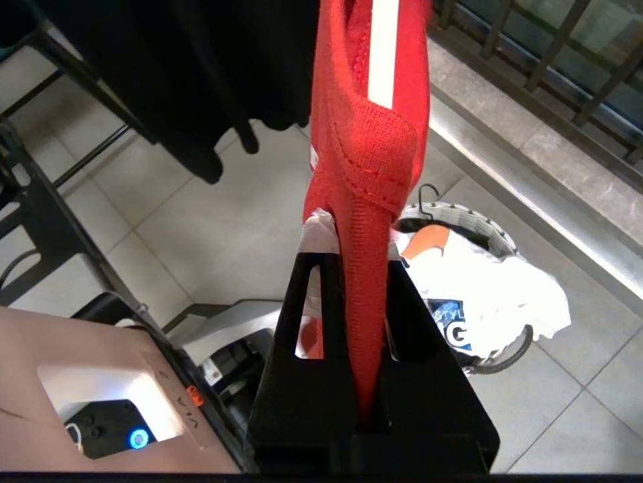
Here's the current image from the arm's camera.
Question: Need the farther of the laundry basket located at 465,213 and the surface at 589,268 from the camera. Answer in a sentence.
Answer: Ranking the laundry basket located at 465,213 and the surface at 589,268 by depth, the farther comes out as the surface at 589,268.

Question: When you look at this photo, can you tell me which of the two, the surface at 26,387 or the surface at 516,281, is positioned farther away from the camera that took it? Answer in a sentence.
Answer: Comparing the surface at 26,387 with the surface at 516,281, the object at greater depth is the surface at 516,281.

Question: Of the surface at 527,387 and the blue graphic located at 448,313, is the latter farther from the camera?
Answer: Nope.

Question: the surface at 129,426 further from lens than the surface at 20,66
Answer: Nope.

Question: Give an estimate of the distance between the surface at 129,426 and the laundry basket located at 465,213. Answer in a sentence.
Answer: The vector from the surface at 129,426 to the laundry basket located at 465,213 has a length of 706 mm.

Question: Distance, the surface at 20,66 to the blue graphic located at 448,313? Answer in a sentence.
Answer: The distance separating the surface at 20,66 and the blue graphic located at 448,313 is roughly 1745 mm.

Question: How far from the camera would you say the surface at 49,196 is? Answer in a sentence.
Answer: The distance between the lens and the surface at 49,196 is 472 mm.

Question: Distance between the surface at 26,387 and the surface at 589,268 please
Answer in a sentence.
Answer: The distance from the surface at 26,387 to the surface at 589,268 is 1158 mm.

